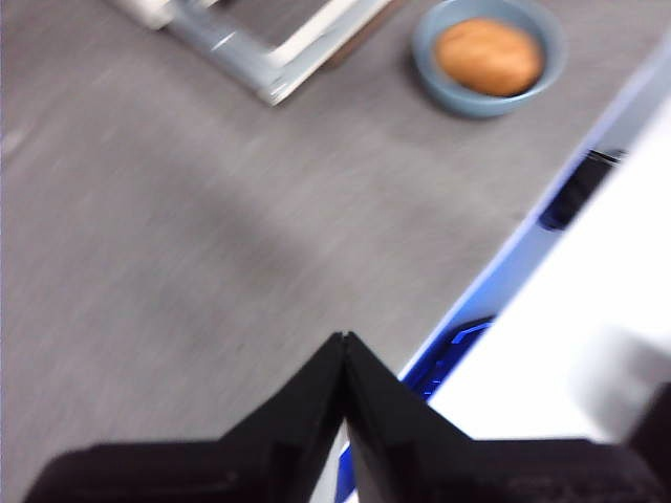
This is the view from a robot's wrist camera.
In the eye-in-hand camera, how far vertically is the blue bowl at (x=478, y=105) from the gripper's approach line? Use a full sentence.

Looking through the wrist camera, the vertical separation between the gripper's forward line and the blue bowl is 4.5 cm up.

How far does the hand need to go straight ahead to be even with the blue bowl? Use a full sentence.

The along-axis distance from the fingertips to the blue bowl works out to 33.3 cm.

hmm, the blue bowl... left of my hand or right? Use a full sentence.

For alignment with the blue bowl, the direction of travel is right.

